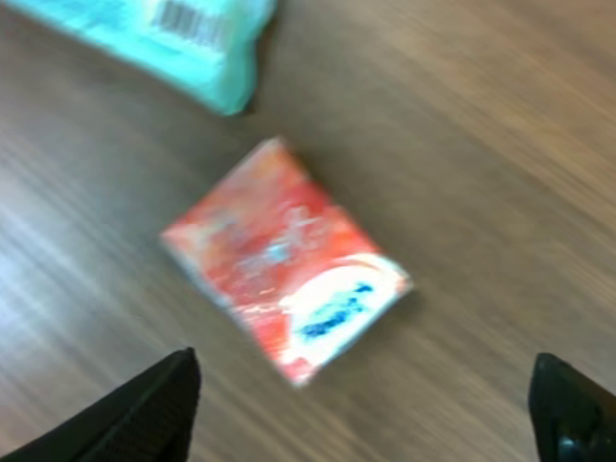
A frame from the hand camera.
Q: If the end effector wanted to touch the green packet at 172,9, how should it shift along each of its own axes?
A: Looks like 2.8 in to the left, 2.6 in up and 4.2 in forward.
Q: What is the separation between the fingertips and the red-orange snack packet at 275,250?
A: About 2.8 in straight-line.
